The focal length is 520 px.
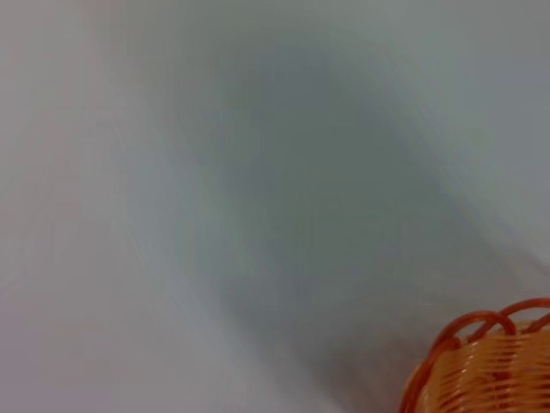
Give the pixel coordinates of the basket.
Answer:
[490,366]

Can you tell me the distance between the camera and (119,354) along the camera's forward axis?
0.211m

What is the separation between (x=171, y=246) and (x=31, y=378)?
7.3 cm

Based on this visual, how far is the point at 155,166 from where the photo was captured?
0.241 meters

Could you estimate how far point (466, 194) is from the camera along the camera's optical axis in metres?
0.269

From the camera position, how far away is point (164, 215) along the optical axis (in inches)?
9.20

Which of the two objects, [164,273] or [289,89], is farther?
[289,89]

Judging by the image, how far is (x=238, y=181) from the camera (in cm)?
24.6

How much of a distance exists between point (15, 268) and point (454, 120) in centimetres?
22.5

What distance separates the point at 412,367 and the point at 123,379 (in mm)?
123

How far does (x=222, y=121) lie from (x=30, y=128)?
86 mm

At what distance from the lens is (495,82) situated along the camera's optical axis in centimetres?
29.9

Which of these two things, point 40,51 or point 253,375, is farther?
point 40,51

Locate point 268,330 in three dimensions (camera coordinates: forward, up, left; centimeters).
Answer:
(22.5, -5.2, 0.0)

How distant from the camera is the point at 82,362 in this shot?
0.207 metres

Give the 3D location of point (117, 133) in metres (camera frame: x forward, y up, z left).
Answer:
(0.243, 0.035, 0.070)

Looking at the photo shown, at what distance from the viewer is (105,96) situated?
249 millimetres

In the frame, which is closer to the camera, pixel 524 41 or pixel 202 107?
pixel 202 107
